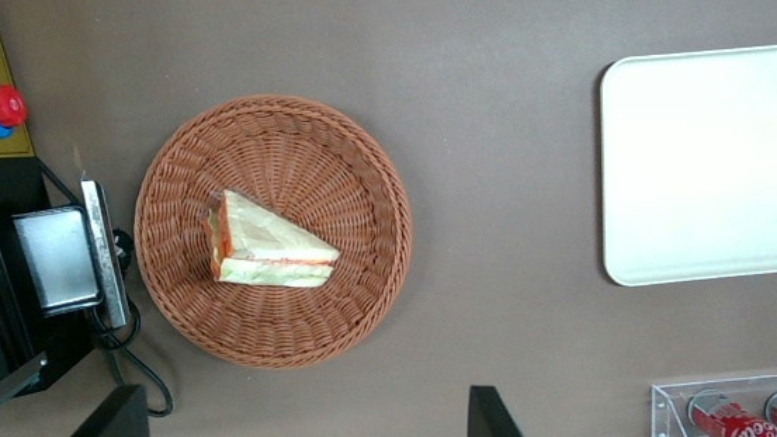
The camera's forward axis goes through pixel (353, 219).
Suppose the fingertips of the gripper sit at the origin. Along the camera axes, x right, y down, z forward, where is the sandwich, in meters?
[-0.067, -0.024, 0.358]
